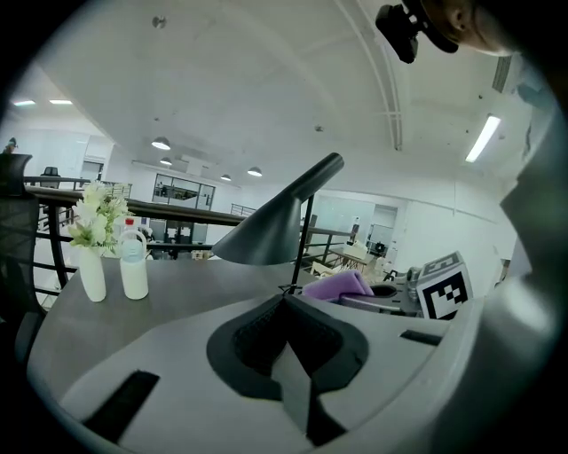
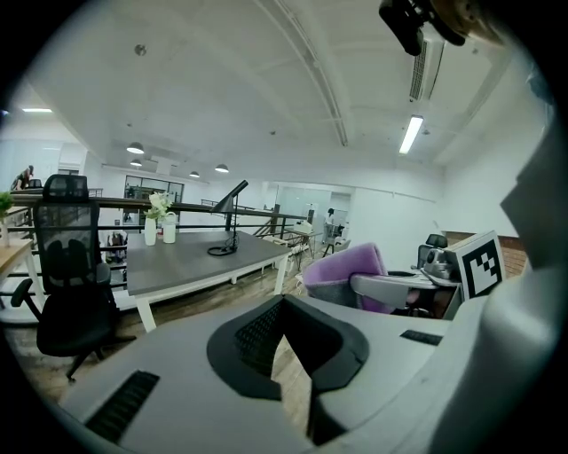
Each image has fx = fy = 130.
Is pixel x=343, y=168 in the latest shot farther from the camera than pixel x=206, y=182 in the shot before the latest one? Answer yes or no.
no
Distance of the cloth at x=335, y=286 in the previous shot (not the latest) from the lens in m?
0.21 meters
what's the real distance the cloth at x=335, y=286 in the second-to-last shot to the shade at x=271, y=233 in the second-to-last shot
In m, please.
0.14 meters
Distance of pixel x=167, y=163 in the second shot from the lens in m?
4.30 meters
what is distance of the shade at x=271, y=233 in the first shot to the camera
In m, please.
0.20 meters
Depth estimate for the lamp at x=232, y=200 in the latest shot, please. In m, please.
0.83 meters
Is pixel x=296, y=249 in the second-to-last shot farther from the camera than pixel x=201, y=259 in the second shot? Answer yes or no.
no
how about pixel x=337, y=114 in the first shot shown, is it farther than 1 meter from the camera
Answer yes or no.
yes
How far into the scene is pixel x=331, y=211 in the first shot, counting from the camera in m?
5.00 meters
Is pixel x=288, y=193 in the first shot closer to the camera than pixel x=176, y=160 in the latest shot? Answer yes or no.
yes
